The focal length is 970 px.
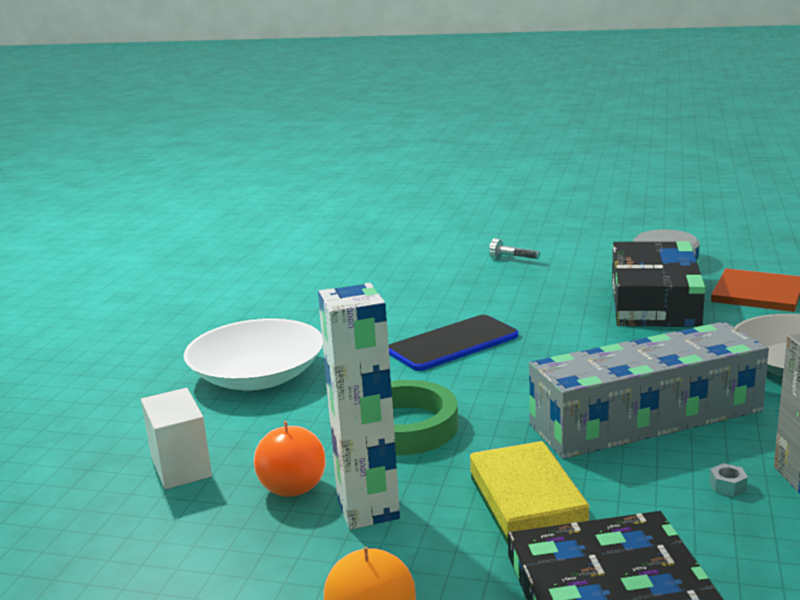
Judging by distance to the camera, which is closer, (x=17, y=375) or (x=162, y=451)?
(x=162, y=451)

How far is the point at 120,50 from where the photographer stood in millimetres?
3761

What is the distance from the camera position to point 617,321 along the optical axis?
1.11 metres

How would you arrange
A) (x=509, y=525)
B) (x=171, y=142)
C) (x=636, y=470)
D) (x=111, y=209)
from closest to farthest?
(x=509, y=525)
(x=636, y=470)
(x=111, y=209)
(x=171, y=142)

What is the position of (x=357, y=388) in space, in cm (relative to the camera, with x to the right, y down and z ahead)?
(-3.2, 6.7, 73.2)

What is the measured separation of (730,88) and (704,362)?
169.3 centimetres

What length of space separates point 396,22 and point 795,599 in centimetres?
329.0

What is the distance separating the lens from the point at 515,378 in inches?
39.52

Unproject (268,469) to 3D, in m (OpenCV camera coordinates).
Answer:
(-0.108, 0.139, 0.799)

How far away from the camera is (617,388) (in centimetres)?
84.7

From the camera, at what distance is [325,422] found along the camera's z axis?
3.085 feet

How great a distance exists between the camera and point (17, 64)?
11.639ft

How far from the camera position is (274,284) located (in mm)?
1297

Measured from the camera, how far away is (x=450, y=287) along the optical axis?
1.25 m

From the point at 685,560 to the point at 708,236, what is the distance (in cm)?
78.2

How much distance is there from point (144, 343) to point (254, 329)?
0.473ft

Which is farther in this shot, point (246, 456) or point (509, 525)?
point (246, 456)
